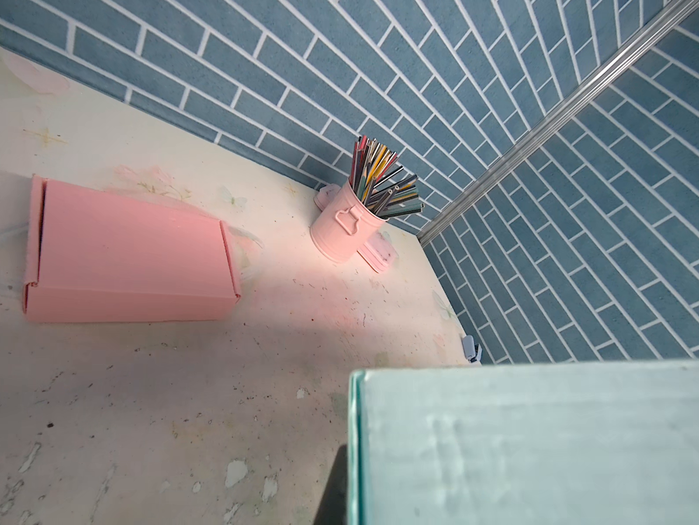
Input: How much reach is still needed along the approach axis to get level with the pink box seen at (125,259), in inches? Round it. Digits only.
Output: 7
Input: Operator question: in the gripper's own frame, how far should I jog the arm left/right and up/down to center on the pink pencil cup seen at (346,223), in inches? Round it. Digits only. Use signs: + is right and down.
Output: (-1, 2)
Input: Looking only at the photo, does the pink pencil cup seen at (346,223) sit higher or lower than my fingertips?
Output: Higher
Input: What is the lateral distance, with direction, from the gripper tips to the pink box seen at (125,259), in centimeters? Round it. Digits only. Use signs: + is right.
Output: -20
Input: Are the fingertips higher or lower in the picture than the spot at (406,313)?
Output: Lower
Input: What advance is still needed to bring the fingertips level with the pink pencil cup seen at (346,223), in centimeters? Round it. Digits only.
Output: 42
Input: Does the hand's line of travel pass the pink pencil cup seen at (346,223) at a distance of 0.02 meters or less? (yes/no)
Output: No
